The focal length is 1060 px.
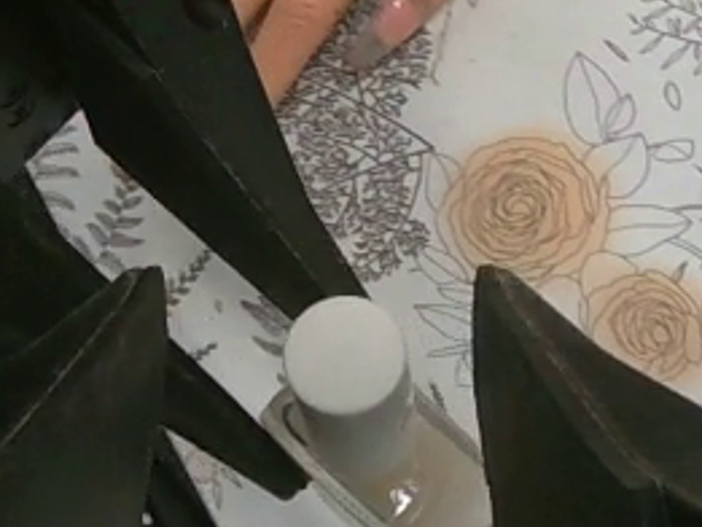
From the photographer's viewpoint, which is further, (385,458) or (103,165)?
(103,165)

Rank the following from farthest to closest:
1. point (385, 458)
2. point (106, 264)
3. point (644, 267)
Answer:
1. point (106, 264)
2. point (644, 267)
3. point (385, 458)

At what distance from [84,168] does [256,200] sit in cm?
15.4

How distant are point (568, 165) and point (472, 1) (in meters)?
0.054

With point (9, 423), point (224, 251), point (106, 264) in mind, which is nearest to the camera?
point (9, 423)

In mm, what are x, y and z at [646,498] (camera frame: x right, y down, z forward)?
(19, 15, 72)

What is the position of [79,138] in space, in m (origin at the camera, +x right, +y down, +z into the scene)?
(-0.079, -0.036, 0.304)

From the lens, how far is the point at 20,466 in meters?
0.082

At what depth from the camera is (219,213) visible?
0.579 feet

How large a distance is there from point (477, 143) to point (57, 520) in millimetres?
197

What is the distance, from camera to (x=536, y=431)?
4.08 inches

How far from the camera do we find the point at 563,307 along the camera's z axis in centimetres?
25.9

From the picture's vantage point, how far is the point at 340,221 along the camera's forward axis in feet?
0.914

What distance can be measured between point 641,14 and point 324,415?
0.181 metres

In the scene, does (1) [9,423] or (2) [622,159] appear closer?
(1) [9,423]

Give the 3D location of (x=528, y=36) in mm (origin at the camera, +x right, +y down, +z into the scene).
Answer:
(47, -60, 277)

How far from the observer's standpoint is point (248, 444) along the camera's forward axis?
0.172 m

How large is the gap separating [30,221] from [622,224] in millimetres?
161

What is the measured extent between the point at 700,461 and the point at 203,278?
0.213m

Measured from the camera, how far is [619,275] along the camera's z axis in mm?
257

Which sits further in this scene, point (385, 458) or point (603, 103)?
point (603, 103)

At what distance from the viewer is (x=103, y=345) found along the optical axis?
11.2 centimetres

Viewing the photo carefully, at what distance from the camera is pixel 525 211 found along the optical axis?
0.267m
